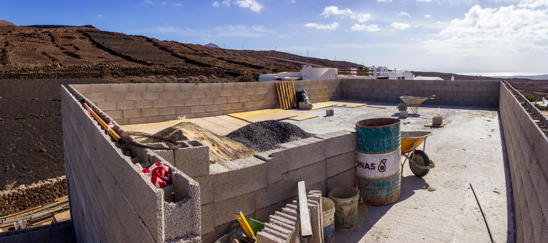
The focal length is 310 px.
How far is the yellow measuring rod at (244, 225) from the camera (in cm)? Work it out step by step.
Endpoints: (236, 210), (254, 240)
Actual span ≈ 36.6 cm
Span in pixels = √((254 − 236)² + (240 − 210)²) = 35 px
Distance from the camera = focal length × actual span ÷ span in pixels = 310 × 36.6 ÷ 35 = 324.2 cm
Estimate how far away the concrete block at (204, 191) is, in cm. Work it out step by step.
Endpoints: (202, 176), (207, 203)
Actual span ≈ 28.7 cm
Span in pixels = √((207 − 202)² + (203 − 176)²) = 27 px
Distance from the camera = focal length × actual span ÷ span in pixels = 310 × 28.7 ÷ 27 = 329.5 cm
